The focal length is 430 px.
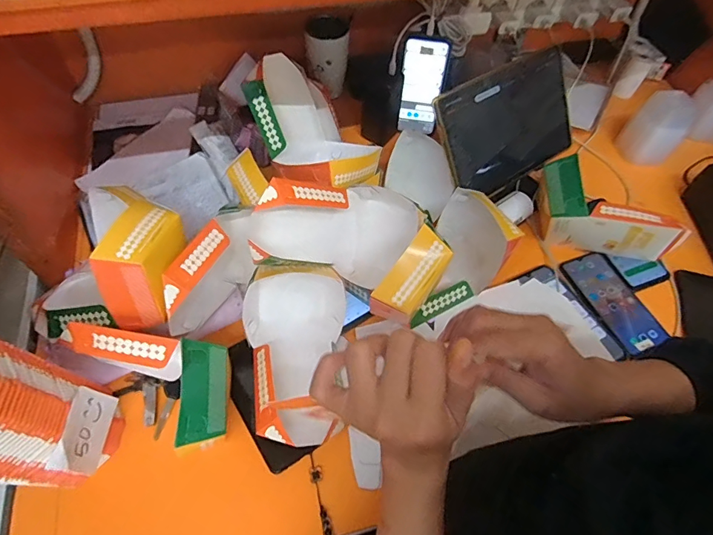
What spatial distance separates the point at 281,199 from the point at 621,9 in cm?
82.9

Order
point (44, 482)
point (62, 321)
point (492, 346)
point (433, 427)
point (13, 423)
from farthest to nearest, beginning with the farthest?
point (62, 321) → point (44, 482) → point (13, 423) → point (492, 346) → point (433, 427)

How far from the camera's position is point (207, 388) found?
0.439 meters

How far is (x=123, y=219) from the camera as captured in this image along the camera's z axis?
0.470 m

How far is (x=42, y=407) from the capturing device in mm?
399

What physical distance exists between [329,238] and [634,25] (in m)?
0.796

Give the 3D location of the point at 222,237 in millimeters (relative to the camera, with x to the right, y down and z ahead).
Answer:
(-165, -37, 530)

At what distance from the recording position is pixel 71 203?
0.678 m

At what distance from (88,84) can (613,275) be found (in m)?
0.965

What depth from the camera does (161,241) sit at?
46.6 cm

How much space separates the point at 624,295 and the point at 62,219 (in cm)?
83.5

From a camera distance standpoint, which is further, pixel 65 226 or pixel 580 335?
pixel 65 226

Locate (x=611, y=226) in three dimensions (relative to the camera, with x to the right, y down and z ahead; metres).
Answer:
(0.347, -0.056, 0.587)

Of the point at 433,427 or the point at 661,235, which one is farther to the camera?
the point at 661,235

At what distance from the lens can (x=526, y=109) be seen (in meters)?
0.704

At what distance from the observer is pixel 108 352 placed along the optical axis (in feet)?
1.482

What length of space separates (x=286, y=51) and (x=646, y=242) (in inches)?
29.39

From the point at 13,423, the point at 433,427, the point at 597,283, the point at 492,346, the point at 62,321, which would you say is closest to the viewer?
the point at 433,427

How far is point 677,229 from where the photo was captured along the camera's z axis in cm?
54.9

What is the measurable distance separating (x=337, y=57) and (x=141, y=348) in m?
0.624

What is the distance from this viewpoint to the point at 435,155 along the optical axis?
0.697 m

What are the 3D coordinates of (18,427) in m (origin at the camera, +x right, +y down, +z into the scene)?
(-0.293, 0.139, 0.374)

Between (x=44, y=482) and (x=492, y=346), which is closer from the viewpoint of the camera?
(x=492, y=346)
